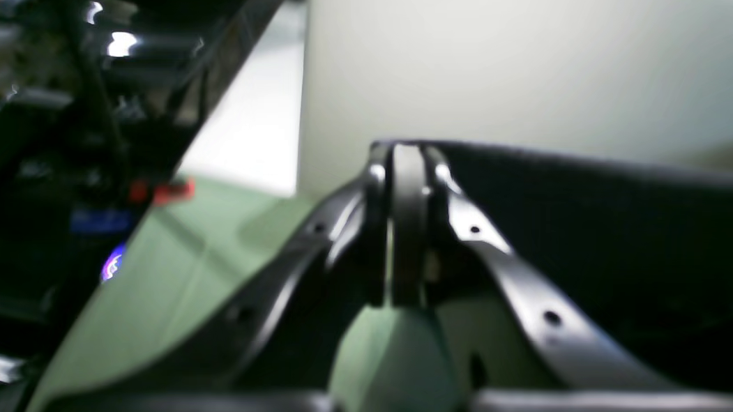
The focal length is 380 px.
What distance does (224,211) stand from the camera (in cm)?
63.0

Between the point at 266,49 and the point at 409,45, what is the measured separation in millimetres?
712

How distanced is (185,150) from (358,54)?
16.77 inches

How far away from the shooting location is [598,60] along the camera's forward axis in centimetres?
41.3

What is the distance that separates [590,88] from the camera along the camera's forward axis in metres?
0.440

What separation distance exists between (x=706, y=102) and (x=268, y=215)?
0.630 m

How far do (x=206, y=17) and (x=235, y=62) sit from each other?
0.108m

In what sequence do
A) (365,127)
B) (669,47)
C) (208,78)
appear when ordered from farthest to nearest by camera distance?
(208,78)
(365,127)
(669,47)

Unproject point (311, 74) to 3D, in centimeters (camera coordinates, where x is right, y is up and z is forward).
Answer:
(-6.9, 16.7, 48.3)

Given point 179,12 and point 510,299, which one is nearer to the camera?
point 510,299

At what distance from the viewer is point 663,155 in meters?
0.490

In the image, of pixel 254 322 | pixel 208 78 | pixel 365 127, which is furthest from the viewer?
pixel 208 78

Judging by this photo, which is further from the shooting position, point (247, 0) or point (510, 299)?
point (247, 0)

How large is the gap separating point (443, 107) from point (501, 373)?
0.460m

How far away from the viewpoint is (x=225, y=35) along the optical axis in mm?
855

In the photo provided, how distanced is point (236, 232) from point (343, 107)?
0.849 feet

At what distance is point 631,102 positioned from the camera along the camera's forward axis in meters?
0.444

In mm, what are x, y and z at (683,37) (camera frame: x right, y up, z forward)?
(349, 186, 380)

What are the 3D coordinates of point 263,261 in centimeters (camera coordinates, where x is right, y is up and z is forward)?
(-15.0, -8.2, 57.4)

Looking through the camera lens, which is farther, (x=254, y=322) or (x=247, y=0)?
(x=247, y=0)

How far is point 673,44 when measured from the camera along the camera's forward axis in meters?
0.388

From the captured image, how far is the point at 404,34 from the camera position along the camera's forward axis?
42.3cm

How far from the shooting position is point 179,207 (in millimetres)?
623
